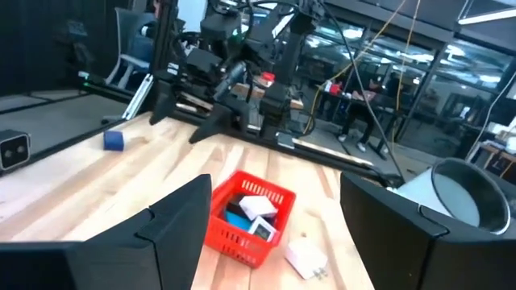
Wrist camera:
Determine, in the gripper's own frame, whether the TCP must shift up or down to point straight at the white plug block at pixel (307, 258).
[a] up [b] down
b
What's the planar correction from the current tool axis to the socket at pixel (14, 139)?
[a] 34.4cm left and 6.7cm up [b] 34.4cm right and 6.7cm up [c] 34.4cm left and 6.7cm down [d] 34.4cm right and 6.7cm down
c
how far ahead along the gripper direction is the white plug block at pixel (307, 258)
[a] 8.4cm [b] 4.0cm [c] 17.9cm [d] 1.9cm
c
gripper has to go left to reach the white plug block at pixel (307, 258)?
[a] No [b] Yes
a
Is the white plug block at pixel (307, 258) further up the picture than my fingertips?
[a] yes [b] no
b
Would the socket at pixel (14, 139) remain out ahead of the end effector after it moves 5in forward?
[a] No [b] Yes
b
